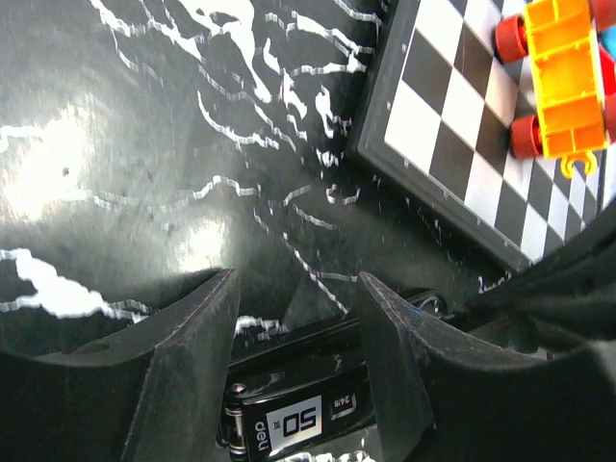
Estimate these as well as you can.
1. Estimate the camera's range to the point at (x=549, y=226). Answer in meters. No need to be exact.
Approximately 0.28 m
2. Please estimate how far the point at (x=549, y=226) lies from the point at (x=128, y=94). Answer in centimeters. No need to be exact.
Approximately 30 cm
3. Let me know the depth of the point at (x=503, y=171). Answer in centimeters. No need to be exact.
Approximately 24 cm
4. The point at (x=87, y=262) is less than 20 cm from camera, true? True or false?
True
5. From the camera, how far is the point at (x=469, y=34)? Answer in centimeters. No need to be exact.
Approximately 23 cm
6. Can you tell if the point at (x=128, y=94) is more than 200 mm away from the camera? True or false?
False
